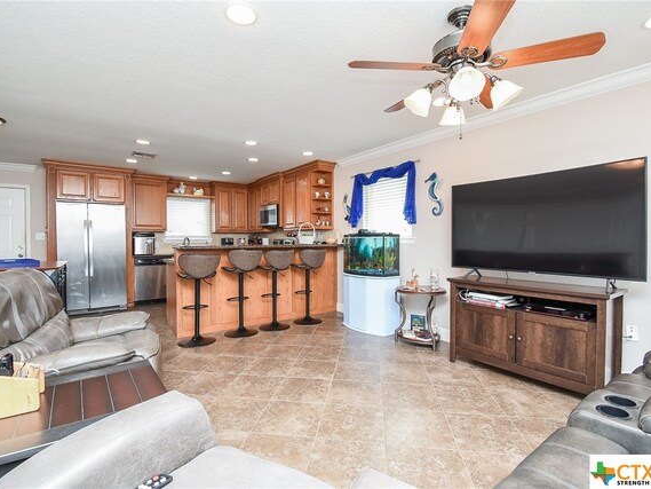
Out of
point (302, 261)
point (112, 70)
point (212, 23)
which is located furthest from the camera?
point (302, 261)

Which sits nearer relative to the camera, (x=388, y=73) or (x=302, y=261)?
(x=388, y=73)

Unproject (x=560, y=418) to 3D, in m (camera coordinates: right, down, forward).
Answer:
(1.54, 1.14, 2.10)

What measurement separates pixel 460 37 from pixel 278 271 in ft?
11.6

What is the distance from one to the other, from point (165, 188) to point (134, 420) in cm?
594

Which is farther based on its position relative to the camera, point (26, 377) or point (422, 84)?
point (422, 84)

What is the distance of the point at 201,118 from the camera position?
10.6 feet

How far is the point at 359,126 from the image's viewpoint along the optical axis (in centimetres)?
351

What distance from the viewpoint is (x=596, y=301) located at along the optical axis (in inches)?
85.1

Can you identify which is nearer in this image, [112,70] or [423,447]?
[423,447]

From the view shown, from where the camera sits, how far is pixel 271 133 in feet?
12.2

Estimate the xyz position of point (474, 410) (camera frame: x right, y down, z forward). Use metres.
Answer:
(1.02, 1.14, 2.20)

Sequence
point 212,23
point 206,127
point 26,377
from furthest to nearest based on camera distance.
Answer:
point 206,127, point 212,23, point 26,377

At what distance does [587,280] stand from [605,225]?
577mm

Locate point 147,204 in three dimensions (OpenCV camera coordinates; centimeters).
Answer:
(-331, -74, 593)

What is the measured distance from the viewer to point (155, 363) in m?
2.06

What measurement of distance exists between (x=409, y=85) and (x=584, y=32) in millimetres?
1088

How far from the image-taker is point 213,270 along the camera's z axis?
3639 millimetres

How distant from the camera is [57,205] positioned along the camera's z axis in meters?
4.88

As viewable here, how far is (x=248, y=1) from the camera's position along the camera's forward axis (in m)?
1.63

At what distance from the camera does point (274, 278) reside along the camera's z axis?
4.23 meters

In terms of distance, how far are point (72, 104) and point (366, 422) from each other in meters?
3.57

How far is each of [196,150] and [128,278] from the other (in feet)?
9.01
